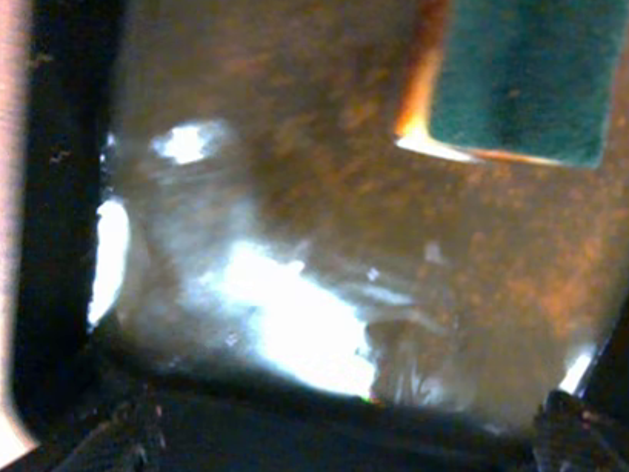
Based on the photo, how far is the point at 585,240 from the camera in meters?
0.15

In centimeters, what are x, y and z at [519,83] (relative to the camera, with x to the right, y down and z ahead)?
(5.0, -3.7, 11.9)

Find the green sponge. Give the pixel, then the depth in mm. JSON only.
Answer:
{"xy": [529, 60], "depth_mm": 117}

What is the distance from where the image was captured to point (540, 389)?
0.568ft

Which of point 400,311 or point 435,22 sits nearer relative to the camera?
point 435,22

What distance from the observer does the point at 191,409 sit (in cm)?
17.7

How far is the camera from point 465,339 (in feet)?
0.55

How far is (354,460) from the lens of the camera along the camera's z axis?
0.17 metres

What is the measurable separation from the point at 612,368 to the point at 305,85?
137 millimetres

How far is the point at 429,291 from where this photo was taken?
0.16 metres

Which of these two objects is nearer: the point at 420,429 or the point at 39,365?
the point at 39,365

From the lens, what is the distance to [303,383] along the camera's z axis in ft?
0.58

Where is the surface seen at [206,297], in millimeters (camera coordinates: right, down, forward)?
(-36, 21, 170)

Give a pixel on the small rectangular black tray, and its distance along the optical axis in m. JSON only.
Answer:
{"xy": [69, 192], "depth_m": 0.146}

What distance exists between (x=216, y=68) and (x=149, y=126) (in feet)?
0.09

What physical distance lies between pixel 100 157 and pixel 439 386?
5.32 inches

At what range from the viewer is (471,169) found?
151mm

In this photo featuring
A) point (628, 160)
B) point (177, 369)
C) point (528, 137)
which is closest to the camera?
point (528, 137)

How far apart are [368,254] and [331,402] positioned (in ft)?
0.19
